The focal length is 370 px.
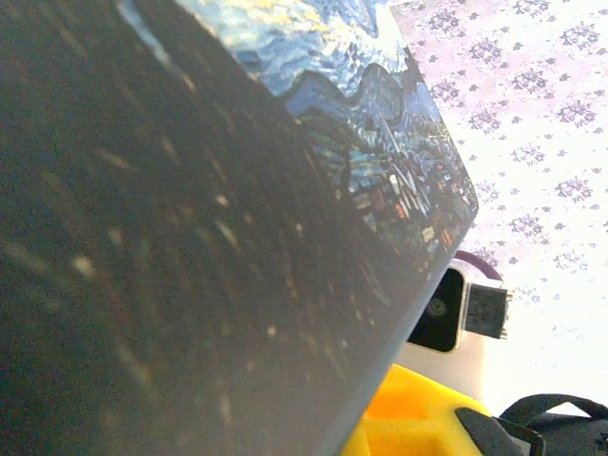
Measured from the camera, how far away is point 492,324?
175 mm

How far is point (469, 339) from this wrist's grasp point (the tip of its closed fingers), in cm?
11.5

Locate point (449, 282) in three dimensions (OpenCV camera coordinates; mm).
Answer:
(67, 26, 177)

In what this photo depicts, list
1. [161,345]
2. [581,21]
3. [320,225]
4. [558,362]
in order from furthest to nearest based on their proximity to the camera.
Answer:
[558,362] → [581,21] → [320,225] → [161,345]

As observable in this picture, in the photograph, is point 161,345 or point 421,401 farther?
point 421,401

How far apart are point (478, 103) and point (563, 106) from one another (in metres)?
0.125

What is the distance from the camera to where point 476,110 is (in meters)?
0.628

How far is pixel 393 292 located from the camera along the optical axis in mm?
71

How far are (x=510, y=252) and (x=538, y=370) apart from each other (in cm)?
20.5

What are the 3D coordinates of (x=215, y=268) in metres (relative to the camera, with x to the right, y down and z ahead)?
(-0.011, 0.005, 0.046)

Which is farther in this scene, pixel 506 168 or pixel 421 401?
pixel 506 168

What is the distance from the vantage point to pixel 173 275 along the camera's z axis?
4.2cm

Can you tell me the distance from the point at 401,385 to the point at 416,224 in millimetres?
35

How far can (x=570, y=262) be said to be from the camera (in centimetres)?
59.4

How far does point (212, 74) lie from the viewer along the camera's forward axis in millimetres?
50

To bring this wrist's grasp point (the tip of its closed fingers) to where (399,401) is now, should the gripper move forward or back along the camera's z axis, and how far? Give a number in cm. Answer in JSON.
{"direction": "back", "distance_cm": 2.6}

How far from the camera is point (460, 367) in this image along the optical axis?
179mm

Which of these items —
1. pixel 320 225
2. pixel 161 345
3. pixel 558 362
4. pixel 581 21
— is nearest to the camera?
pixel 161 345

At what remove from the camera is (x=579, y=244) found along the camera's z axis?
0.587 m

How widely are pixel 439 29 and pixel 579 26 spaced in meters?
0.204

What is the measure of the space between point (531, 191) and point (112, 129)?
2.258 ft

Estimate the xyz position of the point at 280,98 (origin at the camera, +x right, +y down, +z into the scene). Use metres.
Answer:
(-0.004, -0.021, 0.059)

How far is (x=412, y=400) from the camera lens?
65 millimetres

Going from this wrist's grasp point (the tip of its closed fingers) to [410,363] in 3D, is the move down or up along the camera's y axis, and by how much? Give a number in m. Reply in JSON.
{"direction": "down", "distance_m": 0.034}

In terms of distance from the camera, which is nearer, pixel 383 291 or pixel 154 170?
pixel 154 170

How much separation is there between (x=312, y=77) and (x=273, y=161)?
0.020 meters

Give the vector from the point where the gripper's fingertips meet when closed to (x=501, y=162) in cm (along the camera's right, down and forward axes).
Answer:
(32.1, -14.5, 52.8)
